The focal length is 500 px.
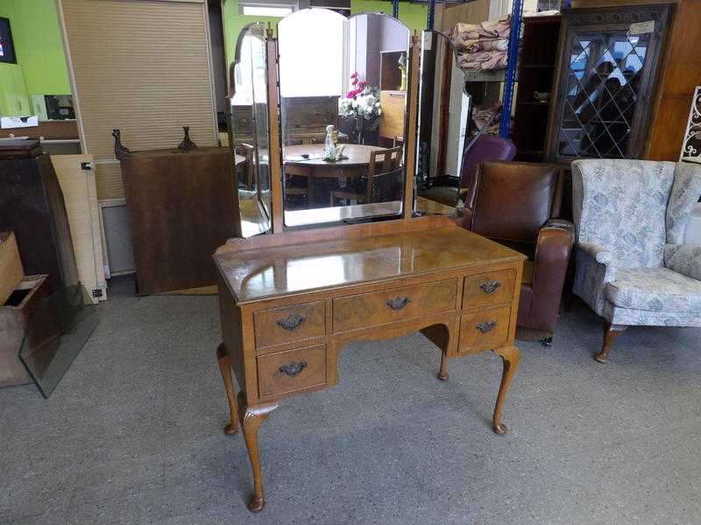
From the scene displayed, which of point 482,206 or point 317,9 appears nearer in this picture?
point 317,9

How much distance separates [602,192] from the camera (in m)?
2.98

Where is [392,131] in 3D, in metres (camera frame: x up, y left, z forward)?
(0.57, -0.18, 2.17)

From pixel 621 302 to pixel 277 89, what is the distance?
2.05 m

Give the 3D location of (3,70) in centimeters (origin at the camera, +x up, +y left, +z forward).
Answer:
(221, 399, 573)

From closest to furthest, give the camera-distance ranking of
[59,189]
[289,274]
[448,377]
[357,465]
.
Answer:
[289,274], [357,465], [448,377], [59,189]

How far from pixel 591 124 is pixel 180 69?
2.90m

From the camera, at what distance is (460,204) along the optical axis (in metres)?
3.01

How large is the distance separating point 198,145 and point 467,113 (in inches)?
76.6

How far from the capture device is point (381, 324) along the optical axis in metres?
1.72

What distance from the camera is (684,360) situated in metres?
2.75

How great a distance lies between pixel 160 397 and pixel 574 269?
97.2 inches

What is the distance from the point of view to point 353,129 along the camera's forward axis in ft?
7.04

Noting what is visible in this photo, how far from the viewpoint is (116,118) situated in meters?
3.32

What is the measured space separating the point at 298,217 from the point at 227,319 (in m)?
0.55

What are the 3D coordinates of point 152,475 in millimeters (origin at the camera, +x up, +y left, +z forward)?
(-809, 749, 1893)

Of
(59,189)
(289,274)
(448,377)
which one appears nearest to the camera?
(289,274)

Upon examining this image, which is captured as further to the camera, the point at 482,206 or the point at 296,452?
the point at 482,206

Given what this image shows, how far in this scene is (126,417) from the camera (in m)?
2.22

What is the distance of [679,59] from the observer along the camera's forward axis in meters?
3.16

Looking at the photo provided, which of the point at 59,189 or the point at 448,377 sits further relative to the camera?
the point at 59,189

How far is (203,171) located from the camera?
10.9 feet

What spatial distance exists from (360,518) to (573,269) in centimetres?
211
